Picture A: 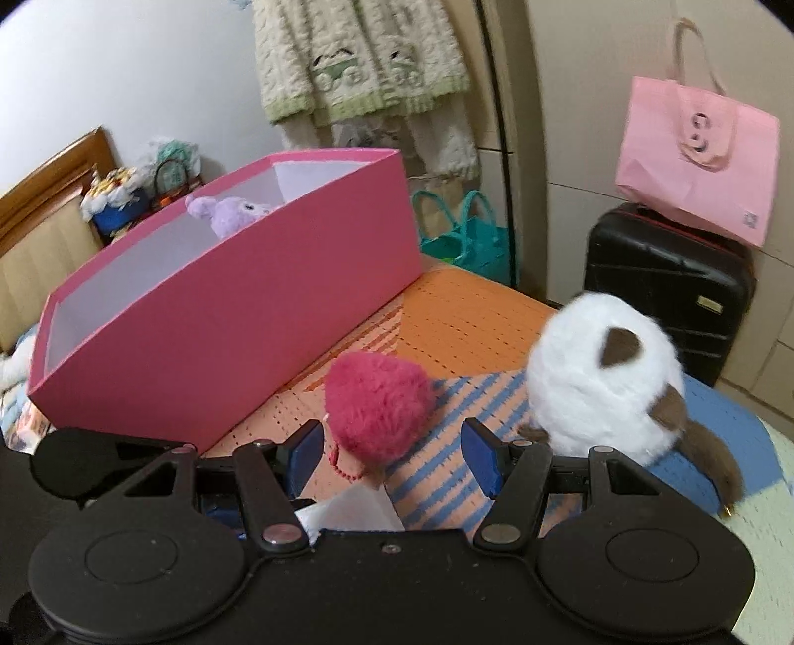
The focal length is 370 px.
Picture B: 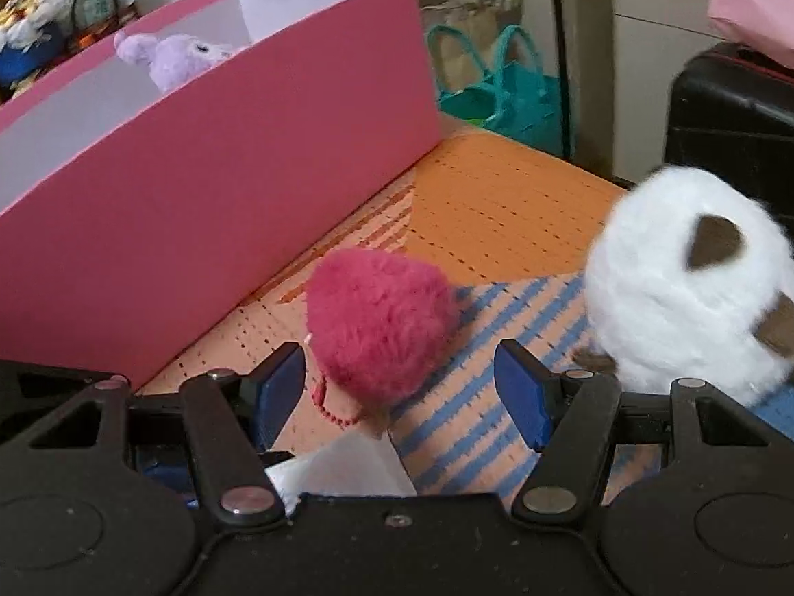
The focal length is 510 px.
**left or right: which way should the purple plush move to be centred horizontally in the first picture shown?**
Right.

